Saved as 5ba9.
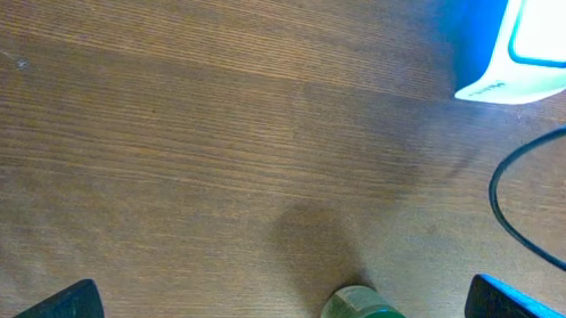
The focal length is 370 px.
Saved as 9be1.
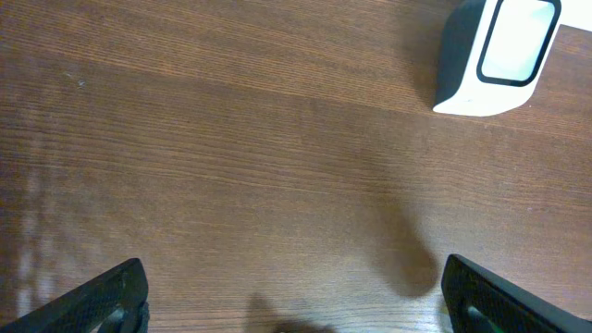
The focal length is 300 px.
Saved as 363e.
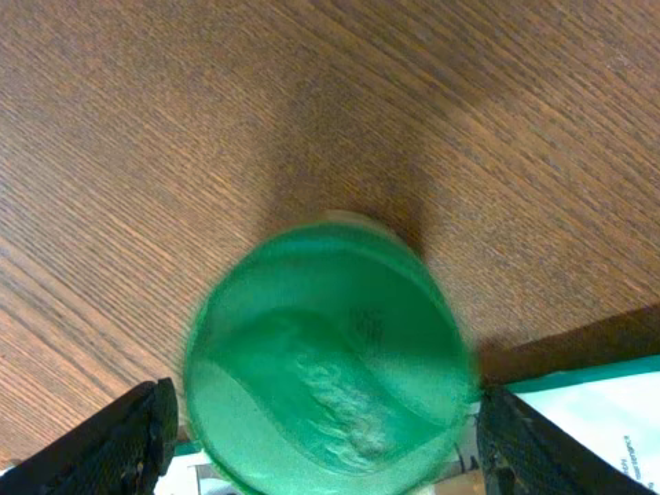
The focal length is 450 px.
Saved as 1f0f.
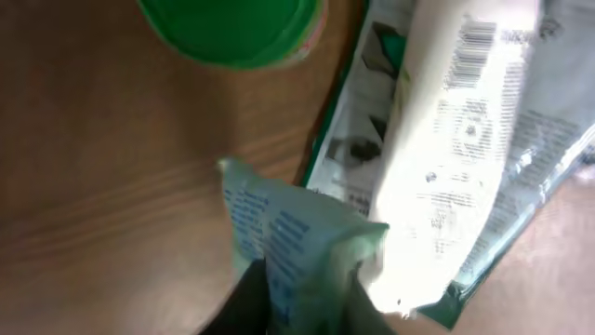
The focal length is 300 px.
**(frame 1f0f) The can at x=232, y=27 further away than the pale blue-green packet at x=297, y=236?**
yes

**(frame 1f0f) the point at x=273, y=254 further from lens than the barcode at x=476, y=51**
no

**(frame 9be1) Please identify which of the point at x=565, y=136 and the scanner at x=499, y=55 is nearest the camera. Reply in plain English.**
I'd say the scanner at x=499, y=55.

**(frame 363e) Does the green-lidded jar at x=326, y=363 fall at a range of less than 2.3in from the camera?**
no

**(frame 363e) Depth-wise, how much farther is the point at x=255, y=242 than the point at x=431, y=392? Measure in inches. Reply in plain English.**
Around 3.2in deeper.

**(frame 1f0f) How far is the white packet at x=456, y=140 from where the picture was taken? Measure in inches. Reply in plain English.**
5.7in.

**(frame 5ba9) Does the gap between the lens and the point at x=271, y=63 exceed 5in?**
yes

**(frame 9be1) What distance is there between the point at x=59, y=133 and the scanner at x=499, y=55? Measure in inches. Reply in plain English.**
The distance is about 17.2in.

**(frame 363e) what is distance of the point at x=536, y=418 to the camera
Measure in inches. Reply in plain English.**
Close to 3.0in.

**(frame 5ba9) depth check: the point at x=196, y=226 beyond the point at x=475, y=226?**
no

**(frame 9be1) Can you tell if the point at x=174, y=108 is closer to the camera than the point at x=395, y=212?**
yes

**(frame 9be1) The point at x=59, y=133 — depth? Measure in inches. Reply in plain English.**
Maybe 11.3in.

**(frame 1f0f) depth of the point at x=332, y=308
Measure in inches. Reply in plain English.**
2.6in.

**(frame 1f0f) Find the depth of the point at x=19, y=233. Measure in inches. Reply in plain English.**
Close to 10.7in.

